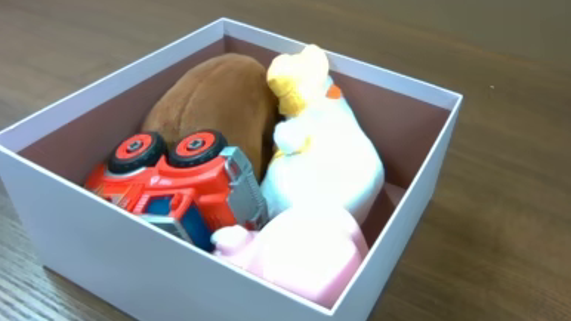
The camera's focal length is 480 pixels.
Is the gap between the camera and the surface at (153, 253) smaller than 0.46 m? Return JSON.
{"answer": true}

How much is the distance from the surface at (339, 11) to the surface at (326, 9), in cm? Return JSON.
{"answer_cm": 1.8}

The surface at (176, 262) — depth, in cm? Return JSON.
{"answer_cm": 20.4}

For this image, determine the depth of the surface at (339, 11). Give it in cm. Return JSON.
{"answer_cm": 63.8}

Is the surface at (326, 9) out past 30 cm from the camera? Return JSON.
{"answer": true}

